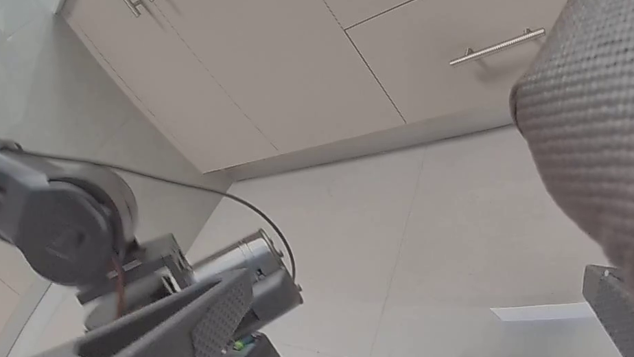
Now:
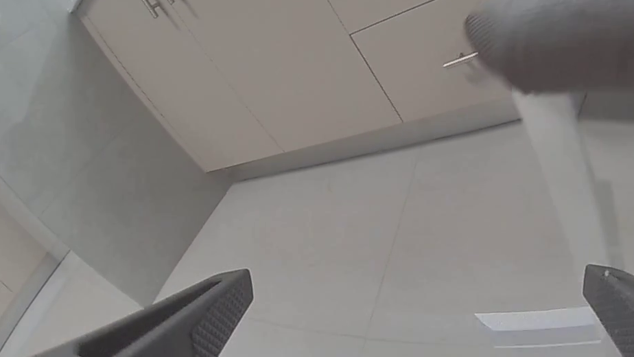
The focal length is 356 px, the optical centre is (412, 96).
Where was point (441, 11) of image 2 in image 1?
[446, 2]
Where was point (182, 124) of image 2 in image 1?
[175, 124]
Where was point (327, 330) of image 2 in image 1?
[328, 350]
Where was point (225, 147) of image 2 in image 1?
[221, 147]
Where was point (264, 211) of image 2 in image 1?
[263, 214]
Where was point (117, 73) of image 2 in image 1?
[107, 73]
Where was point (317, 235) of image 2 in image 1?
[317, 244]
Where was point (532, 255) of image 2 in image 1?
[549, 276]
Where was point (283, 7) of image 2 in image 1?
[270, 1]
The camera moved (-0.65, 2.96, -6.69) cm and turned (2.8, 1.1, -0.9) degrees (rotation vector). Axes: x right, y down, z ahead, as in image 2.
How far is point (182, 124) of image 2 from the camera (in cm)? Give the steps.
In image 1: (175, 124)
Lens distortion: too large to triangulate
Depth ~ 96.4 cm
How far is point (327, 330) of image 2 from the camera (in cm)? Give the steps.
In image 1: (328, 350)
Lens distortion: too large to triangulate
Depth ~ 53.5 cm
